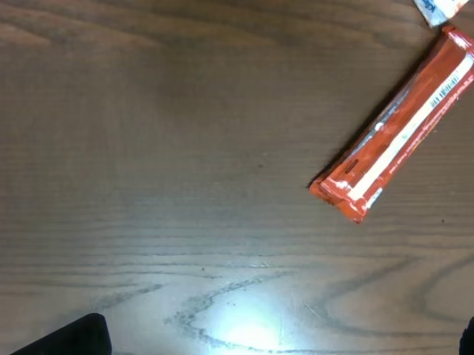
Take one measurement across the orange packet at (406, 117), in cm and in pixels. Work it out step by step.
Physical size ≈ 17.3 cm
Edges: (333, 205), (473, 40)
Apparent size = √((473 − 333)² + (205 − 40)²) = 216 px
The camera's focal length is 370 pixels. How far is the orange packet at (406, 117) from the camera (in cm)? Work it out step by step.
Depth = focal length × physical size ÷ apparent size = 370 × 17.3 ÷ 216 = 29.6 cm
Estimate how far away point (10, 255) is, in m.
0.26
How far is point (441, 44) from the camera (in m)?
0.29
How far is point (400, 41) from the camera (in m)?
0.31
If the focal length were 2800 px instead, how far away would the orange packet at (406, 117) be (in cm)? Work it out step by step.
Depth = focal length × physical size ÷ apparent size = 2800 × 17.3 ÷ 216 = 224.3 cm
